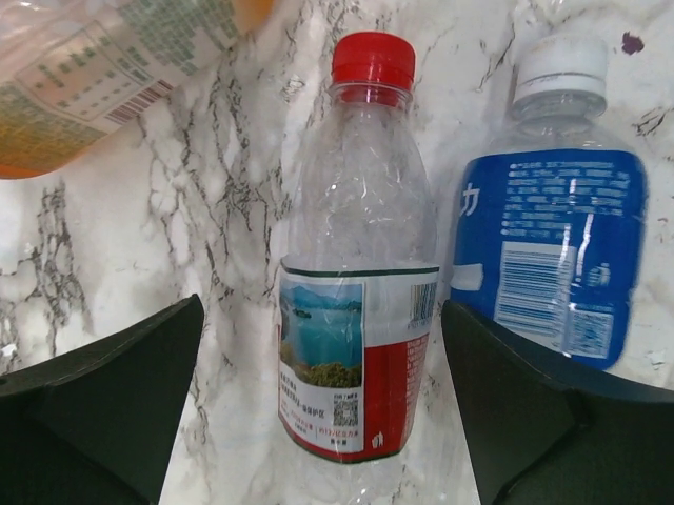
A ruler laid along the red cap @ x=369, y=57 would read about 3.0 cm.
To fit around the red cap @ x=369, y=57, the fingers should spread 1.7 cm.
